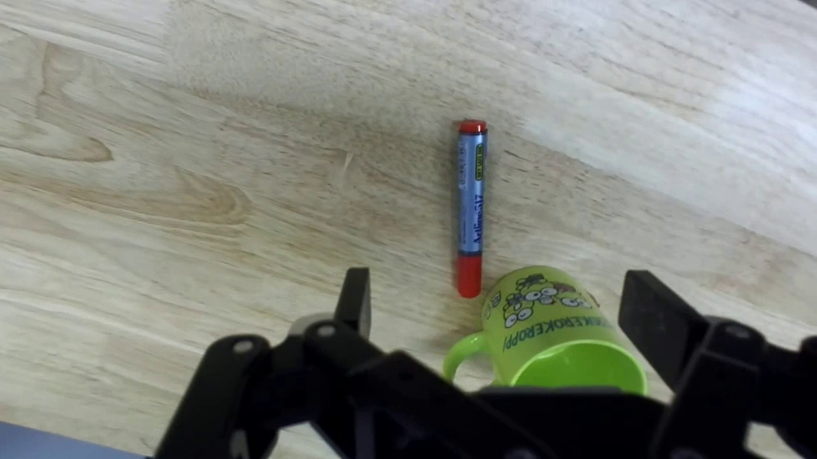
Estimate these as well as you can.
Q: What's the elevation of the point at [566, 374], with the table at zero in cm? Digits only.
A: 5
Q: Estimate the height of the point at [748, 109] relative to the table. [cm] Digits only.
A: 0
